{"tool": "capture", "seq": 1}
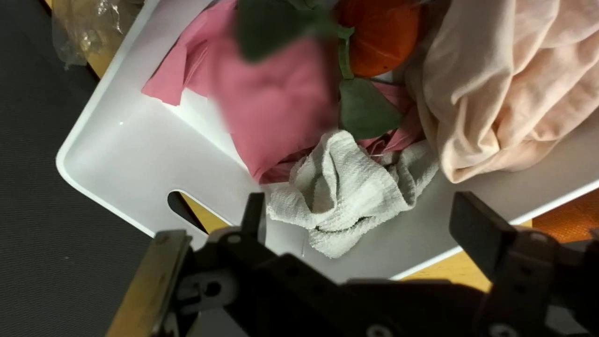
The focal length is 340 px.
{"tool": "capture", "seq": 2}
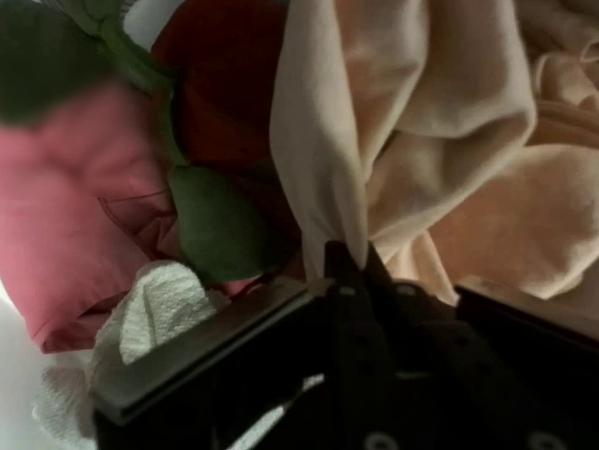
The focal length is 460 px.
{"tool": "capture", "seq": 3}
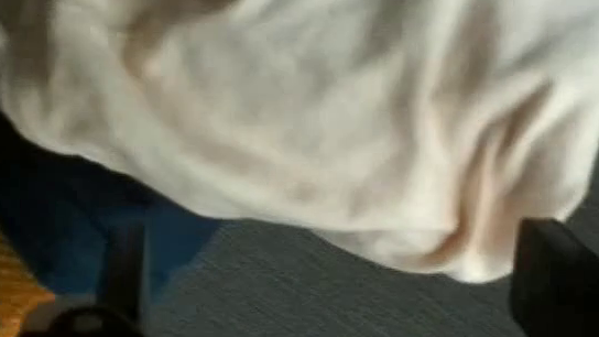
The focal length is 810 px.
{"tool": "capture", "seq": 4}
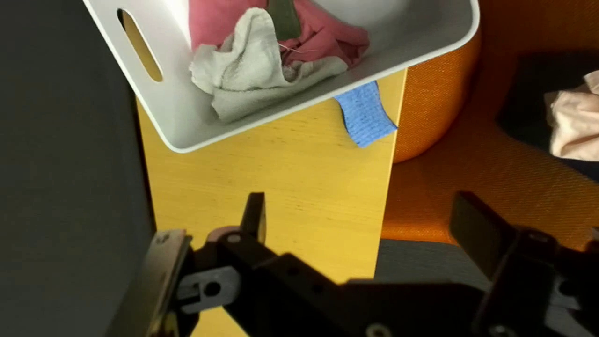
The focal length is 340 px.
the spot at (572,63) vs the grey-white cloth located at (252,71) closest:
grey-white cloth located at (252,71)
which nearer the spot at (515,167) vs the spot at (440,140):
spot at (515,167)
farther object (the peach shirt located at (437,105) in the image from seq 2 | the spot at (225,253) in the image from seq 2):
spot at (225,253) in the image from seq 2
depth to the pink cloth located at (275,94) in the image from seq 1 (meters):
0.368
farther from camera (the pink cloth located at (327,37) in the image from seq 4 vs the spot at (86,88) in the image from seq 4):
spot at (86,88) in the image from seq 4
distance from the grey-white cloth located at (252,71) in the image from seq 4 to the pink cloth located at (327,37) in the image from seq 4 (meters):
0.118
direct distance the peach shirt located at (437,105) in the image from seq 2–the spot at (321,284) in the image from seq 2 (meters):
0.080
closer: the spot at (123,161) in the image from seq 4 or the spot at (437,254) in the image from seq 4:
spot at (123,161) in the image from seq 4
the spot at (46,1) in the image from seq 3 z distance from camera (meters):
0.228
